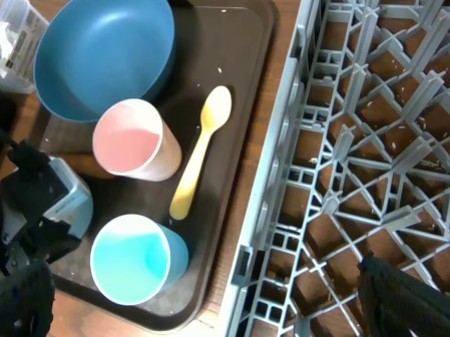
Q1. Going 700 mm along the direction the fingers point: short of the black tray at 226,20 still? Return JSON.
A1. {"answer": false}

Q2. From the tips of the fingers, how far forward along the approach axis is the dark blue bowl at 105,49? I need it in mm. Return JSON.
A2. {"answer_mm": 415}

Q3. How far across, left or right, is the dark blue bowl from the jaws? I need it in mm. Return JSON. Positive means right.
A3. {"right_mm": -136}

Q4. How far sideways must you move the gripper to be aligned with the black tray at 226,20? I need it in mm. Return JSON. Positive means right.
A4. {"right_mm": 31}

